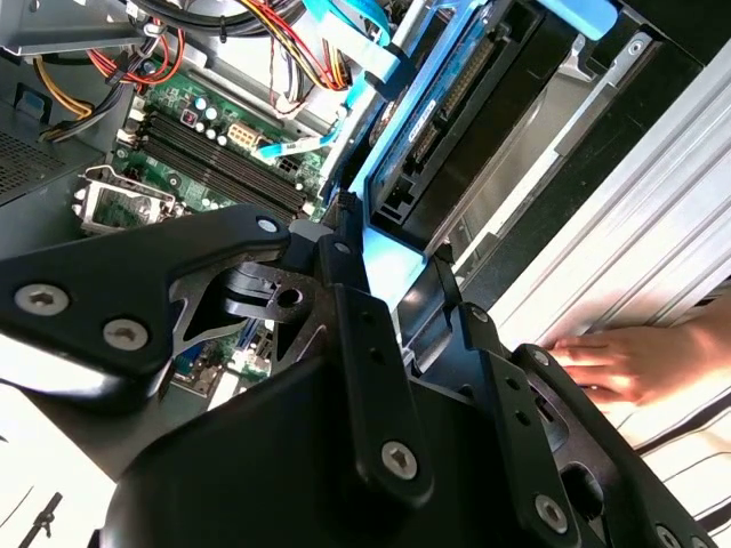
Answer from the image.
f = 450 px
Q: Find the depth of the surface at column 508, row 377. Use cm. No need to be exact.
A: 10 centimetres.
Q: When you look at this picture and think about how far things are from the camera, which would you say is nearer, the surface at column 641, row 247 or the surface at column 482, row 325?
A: The surface at column 482, row 325.
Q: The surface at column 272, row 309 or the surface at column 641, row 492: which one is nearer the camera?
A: The surface at column 641, row 492.
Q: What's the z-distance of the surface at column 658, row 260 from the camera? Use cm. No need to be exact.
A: 39 centimetres.
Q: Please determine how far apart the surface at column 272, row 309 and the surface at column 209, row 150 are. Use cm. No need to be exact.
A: 27 centimetres.
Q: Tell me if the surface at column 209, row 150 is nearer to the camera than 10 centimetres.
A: No.
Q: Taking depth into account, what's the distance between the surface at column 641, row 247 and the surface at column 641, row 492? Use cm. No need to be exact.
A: 36 centimetres.
